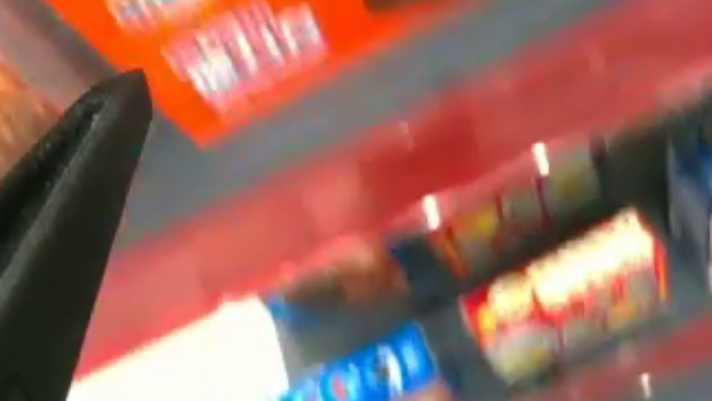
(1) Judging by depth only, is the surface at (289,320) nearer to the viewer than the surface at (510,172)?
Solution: no
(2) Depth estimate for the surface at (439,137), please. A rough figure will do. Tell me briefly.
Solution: Roughly 254 millimetres from the viewpoint.
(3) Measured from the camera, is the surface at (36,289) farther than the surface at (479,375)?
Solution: no
